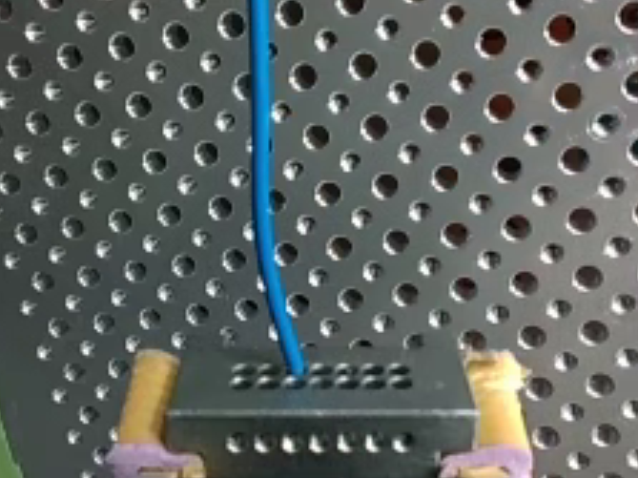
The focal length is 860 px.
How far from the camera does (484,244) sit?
28.7 centimetres

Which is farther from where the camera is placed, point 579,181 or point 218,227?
point 218,227

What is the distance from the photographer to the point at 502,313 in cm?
29.8

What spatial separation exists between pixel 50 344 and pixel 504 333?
7.01 inches

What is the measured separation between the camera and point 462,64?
0.268 metres

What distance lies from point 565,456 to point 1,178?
230 mm

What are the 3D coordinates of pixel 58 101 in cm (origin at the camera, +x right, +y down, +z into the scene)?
(-9.1, -4.8, 30.3)

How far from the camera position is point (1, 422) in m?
0.364

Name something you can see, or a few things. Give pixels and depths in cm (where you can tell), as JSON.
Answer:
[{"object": "blue cable", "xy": [261, 110]}, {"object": "perforated table", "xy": [630, 181], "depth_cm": 26.9}, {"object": "black connector", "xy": [319, 425]}]

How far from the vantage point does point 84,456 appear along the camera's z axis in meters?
0.360

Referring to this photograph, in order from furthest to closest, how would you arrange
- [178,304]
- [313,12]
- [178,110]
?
[178,304] → [178,110] → [313,12]

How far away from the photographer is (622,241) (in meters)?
0.280

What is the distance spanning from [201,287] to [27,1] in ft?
0.377

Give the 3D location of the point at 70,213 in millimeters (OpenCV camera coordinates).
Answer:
(-92, -9, 318)

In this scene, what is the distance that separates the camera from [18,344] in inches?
13.66

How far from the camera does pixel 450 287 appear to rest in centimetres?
29.6

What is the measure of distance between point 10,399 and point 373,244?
0.173m

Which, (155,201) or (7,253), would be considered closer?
(155,201)
